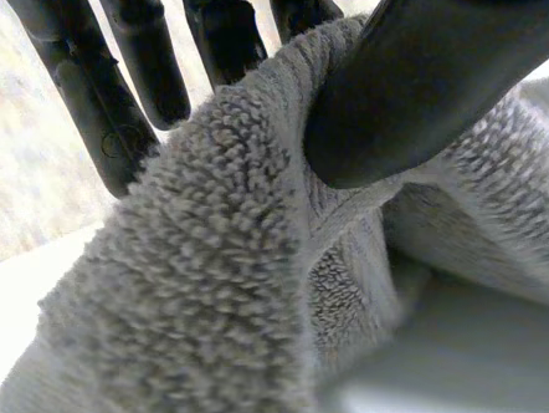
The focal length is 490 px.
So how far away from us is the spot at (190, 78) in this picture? 56.4 centimeters
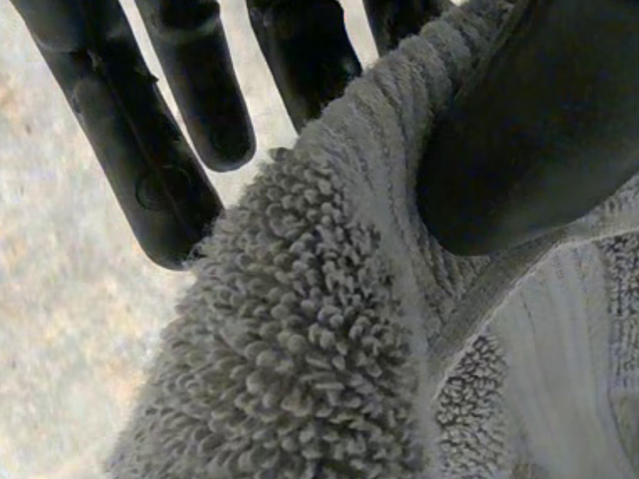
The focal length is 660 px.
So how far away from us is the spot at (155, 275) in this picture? 60.3 centimeters
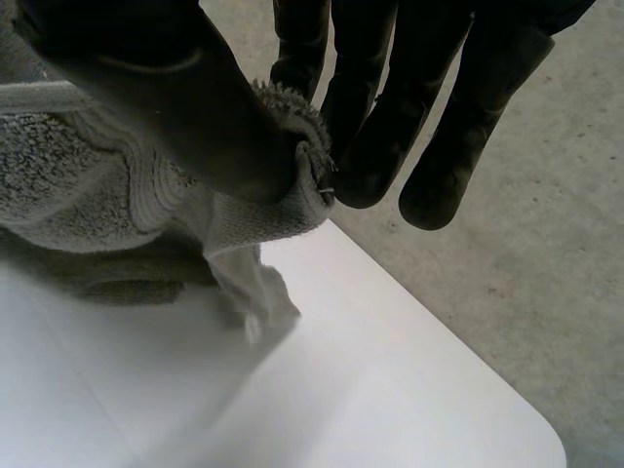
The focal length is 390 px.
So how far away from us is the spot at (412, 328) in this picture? 62.3 centimeters
